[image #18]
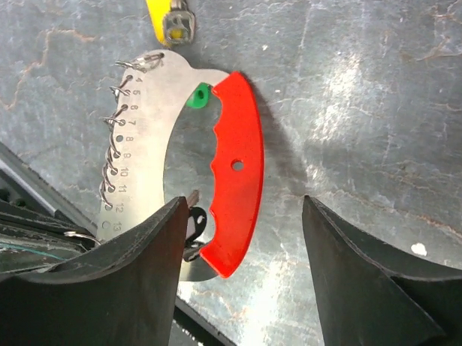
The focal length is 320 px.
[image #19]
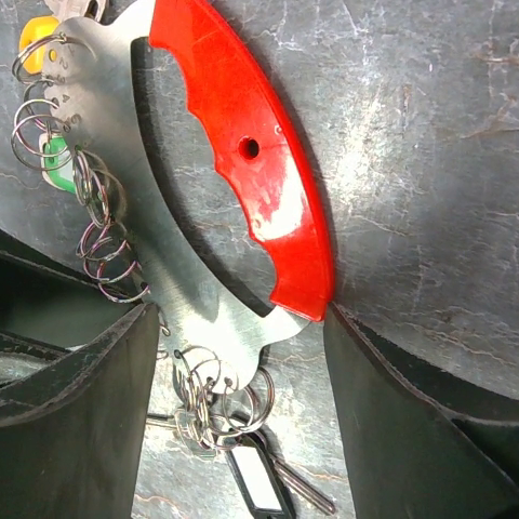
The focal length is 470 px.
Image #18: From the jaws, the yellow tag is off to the left as seen in the photo.
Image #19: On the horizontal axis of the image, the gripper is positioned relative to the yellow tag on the right.
